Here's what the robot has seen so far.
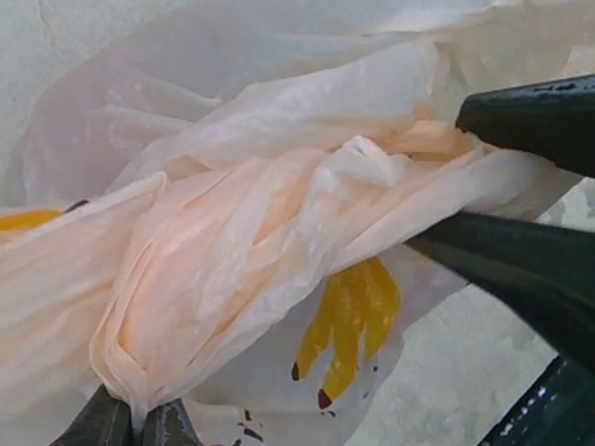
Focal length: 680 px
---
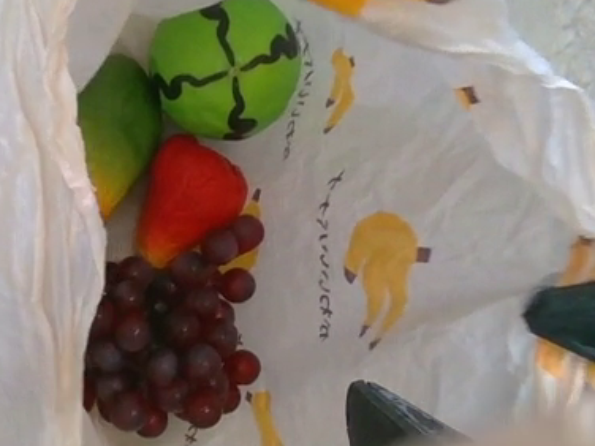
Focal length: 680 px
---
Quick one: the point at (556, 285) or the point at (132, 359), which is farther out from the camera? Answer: point at (132, 359)
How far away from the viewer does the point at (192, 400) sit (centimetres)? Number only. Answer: 35.9
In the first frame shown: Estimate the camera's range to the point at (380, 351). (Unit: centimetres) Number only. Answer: 25.4
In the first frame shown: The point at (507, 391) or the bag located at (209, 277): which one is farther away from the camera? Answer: point at (507, 391)
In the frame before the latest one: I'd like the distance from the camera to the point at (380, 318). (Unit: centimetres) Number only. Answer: 24.7
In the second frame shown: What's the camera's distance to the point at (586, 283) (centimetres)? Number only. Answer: 19.5
